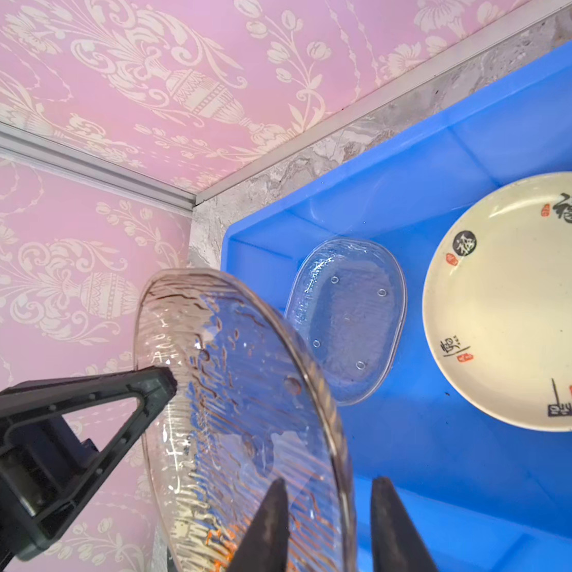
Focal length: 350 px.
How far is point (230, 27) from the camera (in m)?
0.335
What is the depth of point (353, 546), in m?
0.093
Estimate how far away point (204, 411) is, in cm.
16.2
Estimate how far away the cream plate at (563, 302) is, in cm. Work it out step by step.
Physical size ~ 14.6 cm
Opposite edges: (563, 172), (563, 431)
Size in the image = 431 - 172 = 259 px
Distance from the camera = focal length * physical size / size in the image = 350 * 14.6 / 259 = 19.7 cm
